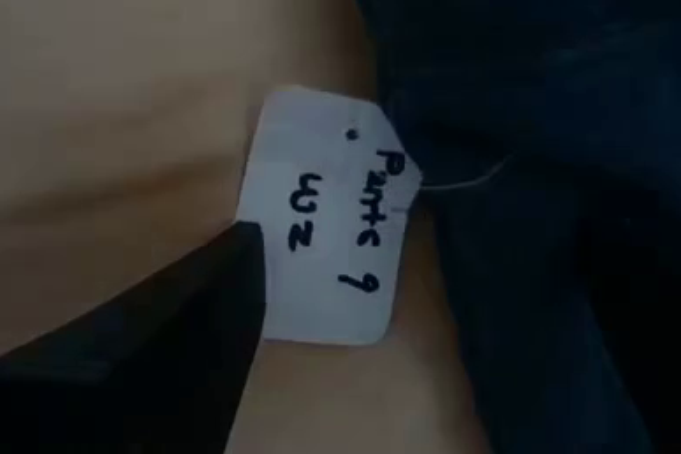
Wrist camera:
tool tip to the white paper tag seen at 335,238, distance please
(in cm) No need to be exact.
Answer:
2 centimetres
